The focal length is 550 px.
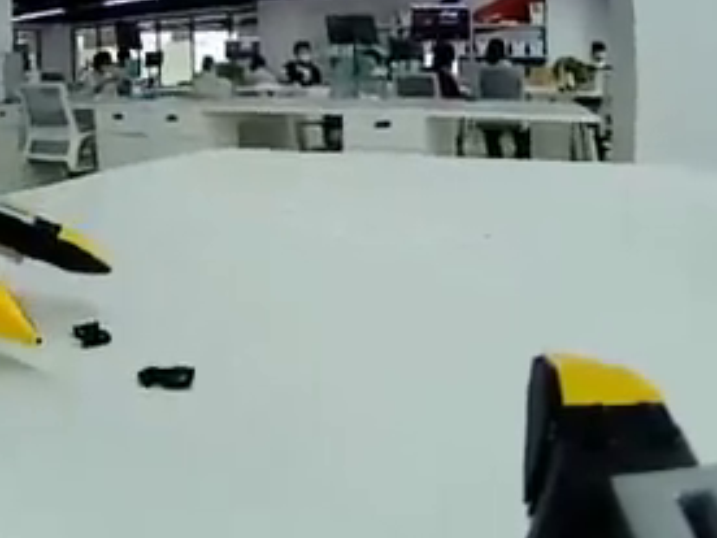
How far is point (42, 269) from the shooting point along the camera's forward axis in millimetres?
457

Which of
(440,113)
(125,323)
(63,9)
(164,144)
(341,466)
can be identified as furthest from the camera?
(63,9)

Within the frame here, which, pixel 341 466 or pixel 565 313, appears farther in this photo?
pixel 565 313

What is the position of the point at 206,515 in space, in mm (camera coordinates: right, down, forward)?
(-57, 109, 213)

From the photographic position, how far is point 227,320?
0.395 m

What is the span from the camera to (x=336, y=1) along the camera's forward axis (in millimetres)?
4619

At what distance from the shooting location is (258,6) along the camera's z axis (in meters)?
4.467

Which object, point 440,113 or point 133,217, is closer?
point 133,217

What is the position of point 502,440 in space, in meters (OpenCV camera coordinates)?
(0.077, 0.091, 0.270)

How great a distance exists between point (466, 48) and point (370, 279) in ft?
15.463

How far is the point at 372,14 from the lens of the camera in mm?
4634

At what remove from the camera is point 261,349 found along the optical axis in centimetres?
35.6

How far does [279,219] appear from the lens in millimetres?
656

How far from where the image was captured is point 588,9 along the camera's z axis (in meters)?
4.474

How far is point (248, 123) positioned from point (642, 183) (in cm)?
252.9

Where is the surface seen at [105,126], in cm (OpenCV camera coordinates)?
(-151.6, -83.1, 296.2)

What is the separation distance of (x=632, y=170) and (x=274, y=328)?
0.815 meters

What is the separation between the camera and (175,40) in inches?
171.78

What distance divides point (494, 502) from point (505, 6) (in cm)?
516.6

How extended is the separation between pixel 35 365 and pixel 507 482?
10.97 inches

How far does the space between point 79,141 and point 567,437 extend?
3461 millimetres

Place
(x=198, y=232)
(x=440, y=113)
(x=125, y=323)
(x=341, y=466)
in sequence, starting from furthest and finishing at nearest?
1. (x=440, y=113)
2. (x=198, y=232)
3. (x=125, y=323)
4. (x=341, y=466)

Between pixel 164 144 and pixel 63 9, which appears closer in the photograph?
pixel 164 144
